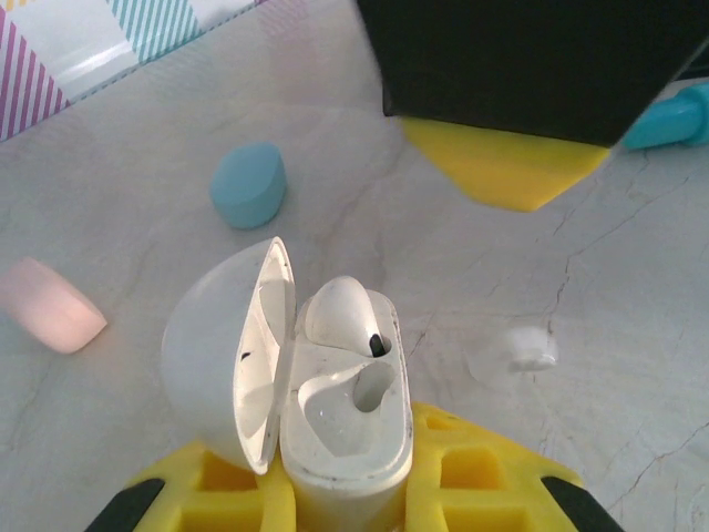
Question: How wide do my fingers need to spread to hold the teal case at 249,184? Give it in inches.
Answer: About 1.8 inches

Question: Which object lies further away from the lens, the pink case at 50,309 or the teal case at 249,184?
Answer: The teal case

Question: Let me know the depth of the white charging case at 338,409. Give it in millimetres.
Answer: About 67 millimetres

